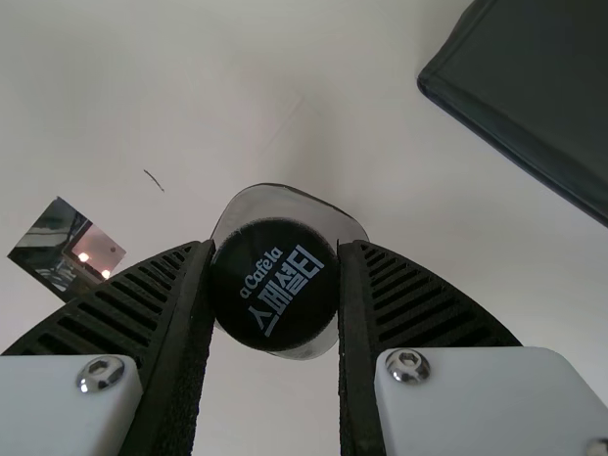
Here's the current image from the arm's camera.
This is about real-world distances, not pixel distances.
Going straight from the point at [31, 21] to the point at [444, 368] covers 387 mm.
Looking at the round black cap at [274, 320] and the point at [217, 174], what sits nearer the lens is the round black cap at [274, 320].
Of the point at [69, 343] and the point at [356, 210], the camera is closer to the point at [69, 343].
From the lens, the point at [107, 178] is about 297 mm away.
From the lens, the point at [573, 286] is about 296 mm away.
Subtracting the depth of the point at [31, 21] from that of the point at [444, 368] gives -240 mm.
